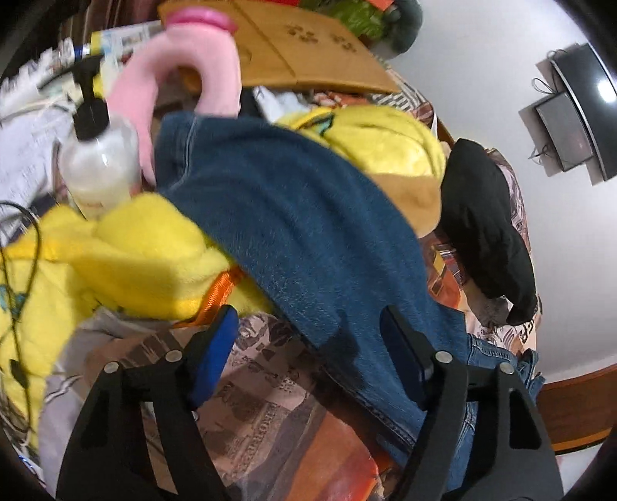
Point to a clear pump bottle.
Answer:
[100, 162]

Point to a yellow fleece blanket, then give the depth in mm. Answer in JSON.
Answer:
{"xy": [127, 246], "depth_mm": 98}

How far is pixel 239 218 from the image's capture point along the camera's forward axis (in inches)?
5.14

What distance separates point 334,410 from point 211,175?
0.200 metres

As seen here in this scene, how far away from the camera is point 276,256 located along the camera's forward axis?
0.417 feet

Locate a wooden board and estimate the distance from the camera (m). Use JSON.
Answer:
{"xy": [301, 50], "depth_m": 0.305}

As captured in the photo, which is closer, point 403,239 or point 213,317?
point 213,317

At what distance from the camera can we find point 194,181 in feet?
0.480

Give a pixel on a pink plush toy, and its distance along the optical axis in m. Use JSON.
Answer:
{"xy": [219, 67], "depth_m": 0.170}

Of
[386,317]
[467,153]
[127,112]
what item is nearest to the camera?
[386,317]

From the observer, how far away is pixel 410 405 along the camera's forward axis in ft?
0.391

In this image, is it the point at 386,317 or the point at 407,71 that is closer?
the point at 386,317

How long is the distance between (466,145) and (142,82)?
0.516 m

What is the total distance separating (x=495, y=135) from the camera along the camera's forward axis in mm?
927

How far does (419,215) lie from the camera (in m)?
0.200

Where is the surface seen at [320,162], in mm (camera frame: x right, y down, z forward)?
(8, -63, 165)

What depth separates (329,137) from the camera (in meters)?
0.198

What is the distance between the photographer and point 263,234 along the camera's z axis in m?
0.129

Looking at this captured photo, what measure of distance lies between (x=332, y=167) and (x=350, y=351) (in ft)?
0.409

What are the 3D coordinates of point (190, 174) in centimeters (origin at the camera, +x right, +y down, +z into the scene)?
(-9.1, -5.7, 15.9)

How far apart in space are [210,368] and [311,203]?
11.1 centimetres
